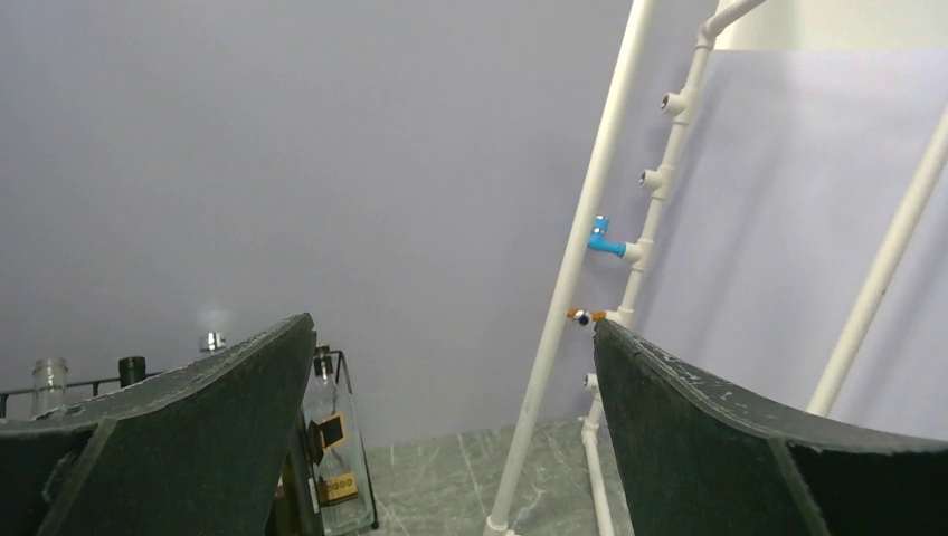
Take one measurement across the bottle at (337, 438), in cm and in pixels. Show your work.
Physical span ~ 7.1 cm
Opposite edges: (310, 443), (359, 435)
Span in pixels = sqrt((359 - 310)**2 + (443 - 435)**2) = 50 px
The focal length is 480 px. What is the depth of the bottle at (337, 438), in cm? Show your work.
Depth = focal length * physical span / span in pixels = 480 * 7.1 / 50 = 68.2 cm
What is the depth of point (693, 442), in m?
0.083
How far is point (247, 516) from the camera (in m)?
0.106
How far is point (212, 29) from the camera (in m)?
0.603
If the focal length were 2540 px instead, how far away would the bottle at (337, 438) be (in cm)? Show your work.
Depth = focal length * physical span / span in pixels = 2540 * 7.1 / 50 = 360.7 cm
